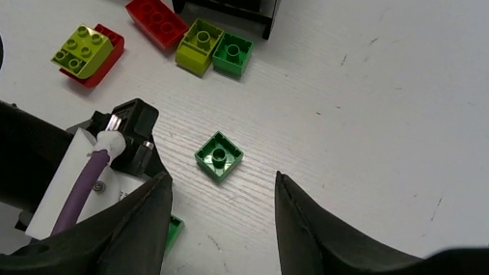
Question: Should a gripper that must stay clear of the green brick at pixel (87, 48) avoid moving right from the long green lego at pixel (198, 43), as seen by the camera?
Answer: No.

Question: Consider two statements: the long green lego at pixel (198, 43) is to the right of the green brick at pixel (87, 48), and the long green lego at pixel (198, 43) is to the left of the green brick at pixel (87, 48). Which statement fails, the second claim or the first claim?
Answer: The second claim.

